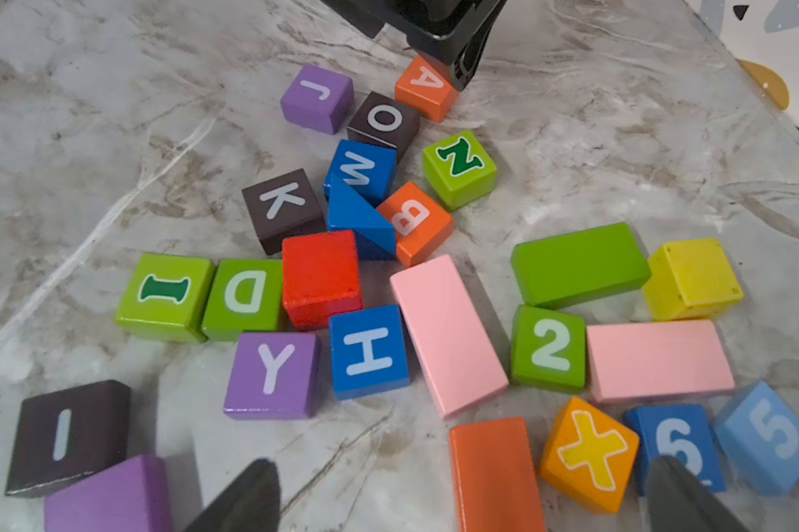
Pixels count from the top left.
If the photo were a map with north at the top, would the blue cube at (772,446) be south of the green bar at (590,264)?
(A) no
(B) yes
-> (B)
In the camera image, which way should you not move to go from the blue cube at (772,446) toward the green bar, right or left?
(A) right
(B) left
-> (A)
Scanning this photo from top to bottom, which do you reach first, the blue cube at (772,446) or the green bar?
(A) the blue cube
(B) the green bar
-> (B)
Between the blue cube at (772,446) and the green bar, which would min() with key set to pixel x return, the blue cube at (772,446) or the green bar?
(A) the green bar
(B) the blue cube
-> (A)
